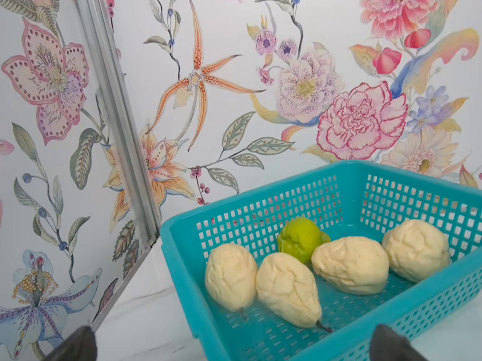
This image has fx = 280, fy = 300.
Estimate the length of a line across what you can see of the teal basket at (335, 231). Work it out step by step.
Actual span ≈ 24.8 cm
Edges: (297, 175), (407, 337)
Span in the image = √((407 - 297)² + (337 - 175)²) = 196 px
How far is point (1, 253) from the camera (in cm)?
33.7
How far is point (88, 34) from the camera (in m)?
0.500
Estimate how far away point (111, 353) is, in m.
0.324
